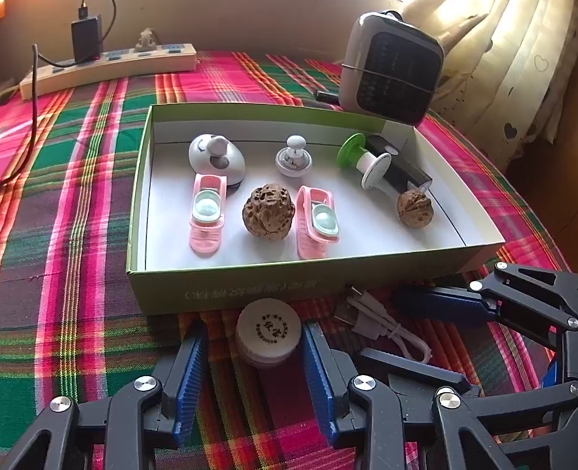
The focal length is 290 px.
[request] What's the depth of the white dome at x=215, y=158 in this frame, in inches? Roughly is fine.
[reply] About 7 inches
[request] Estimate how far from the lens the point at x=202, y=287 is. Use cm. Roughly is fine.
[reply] About 11 centimeters
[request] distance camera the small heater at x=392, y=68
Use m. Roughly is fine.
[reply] About 0.27 meters
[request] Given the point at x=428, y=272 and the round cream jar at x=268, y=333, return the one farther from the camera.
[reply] The point at x=428, y=272
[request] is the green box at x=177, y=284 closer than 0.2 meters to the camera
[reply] Yes
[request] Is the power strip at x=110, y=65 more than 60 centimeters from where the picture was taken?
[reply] No
